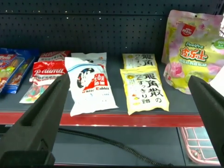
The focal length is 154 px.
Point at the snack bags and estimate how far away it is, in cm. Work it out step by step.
Pixel: (144, 88)
Edges: (126, 93), (162, 87)
Apparent size = √((162 - 126)² + (93 - 87)²) = 36 px
Actual size ≈ 12.1 cm
Distance from the camera = focal length × actual size / apparent size = 154 × 12.1 / 36 = 51.8 cm
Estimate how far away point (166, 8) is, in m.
0.51
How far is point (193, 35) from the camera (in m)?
0.45
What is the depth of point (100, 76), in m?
0.48
